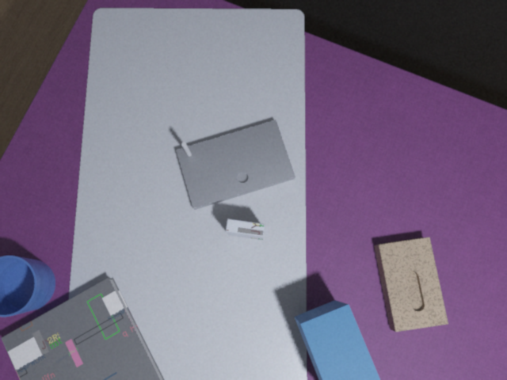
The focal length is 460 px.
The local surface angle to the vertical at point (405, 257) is 90 deg.
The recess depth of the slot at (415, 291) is 0.7 centimetres.
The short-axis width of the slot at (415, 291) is 1.6 centimetres.
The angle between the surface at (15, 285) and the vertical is 90 deg.
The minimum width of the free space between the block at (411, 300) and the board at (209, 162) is 13.2 centimetres.
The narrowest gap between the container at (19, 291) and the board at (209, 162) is 19.3 centimetres.
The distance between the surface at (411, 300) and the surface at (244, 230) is 22.0 centimetres.
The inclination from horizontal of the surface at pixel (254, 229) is 1 deg.
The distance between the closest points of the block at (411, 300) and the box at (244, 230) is 14.1 centimetres.
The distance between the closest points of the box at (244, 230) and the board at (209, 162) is 3.1 centimetres.
